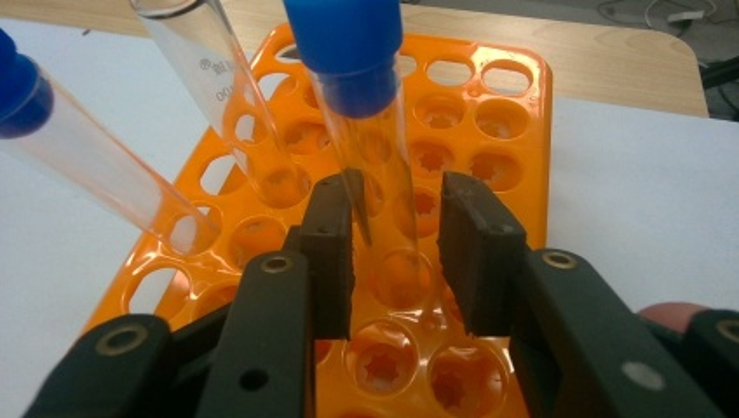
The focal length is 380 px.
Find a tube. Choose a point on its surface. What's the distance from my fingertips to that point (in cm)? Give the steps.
Where the fingertips would meet: pixel (399, 230), depth ≈ 11.2 cm
Tube: pixel (185, 23), depth ≈ 6.9 cm
Forward = object depth − fingertip depth = 6.9 − 11.2 = -4.3 cm
Right of the fingertips ≈ -4.3 cm
Down from the fingertips ≈ -4.1 cm
Distance = √(forward² + right² + down²) = √((-4.3)² + (-4.3)² + (-4.1)²) = 7.3 cm
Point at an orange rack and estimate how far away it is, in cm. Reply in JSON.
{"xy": [412, 370], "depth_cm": 9.9}
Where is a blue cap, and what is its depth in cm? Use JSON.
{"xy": [27, 93], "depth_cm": 5.8}
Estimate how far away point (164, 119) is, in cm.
21.5
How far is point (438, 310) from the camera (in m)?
0.106
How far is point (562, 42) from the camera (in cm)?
26.2
